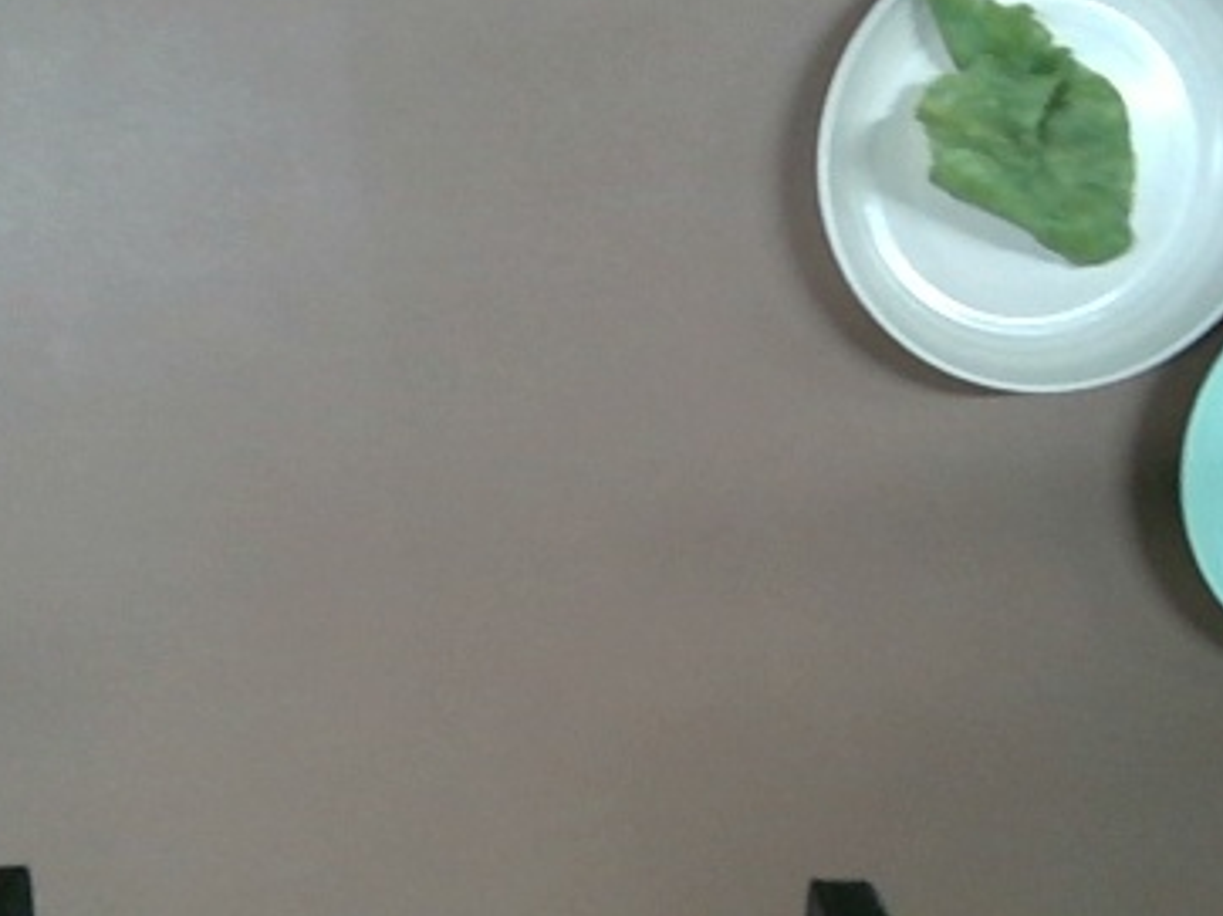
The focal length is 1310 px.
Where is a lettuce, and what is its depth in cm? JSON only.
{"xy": [1032, 126], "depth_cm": 54.1}
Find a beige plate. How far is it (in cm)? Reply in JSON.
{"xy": [1211, 133], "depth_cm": 55.3}
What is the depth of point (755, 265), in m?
0.58
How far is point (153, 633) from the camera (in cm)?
62.0
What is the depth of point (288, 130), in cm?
57.6
